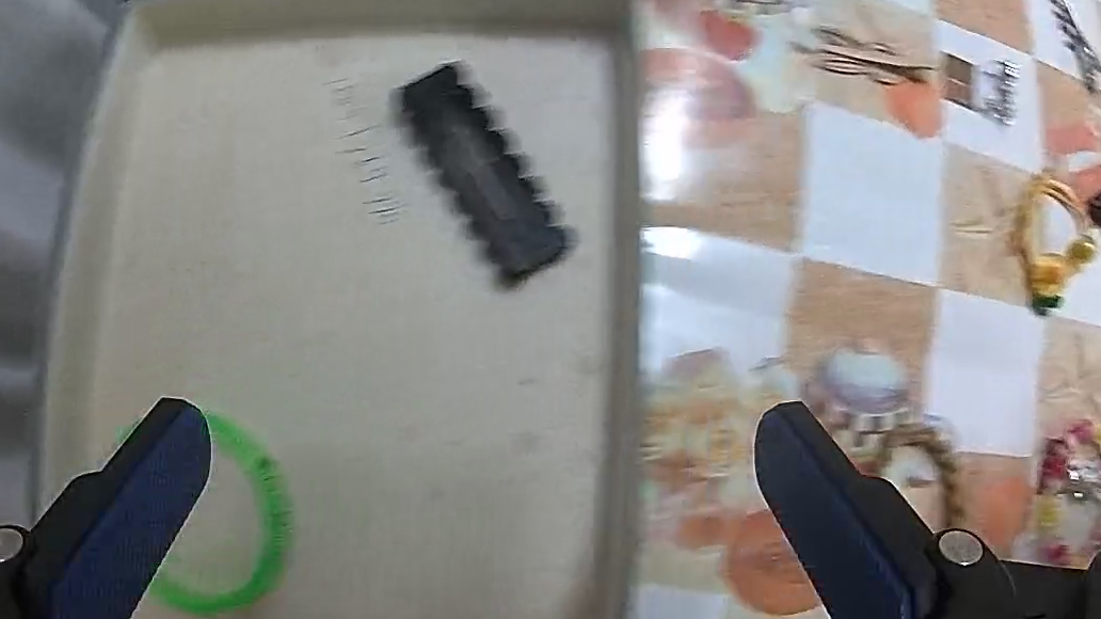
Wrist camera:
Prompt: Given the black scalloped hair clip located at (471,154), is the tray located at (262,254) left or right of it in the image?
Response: left

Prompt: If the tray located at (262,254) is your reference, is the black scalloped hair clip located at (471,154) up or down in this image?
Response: up

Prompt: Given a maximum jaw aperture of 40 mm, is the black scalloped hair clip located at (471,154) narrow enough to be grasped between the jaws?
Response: yep

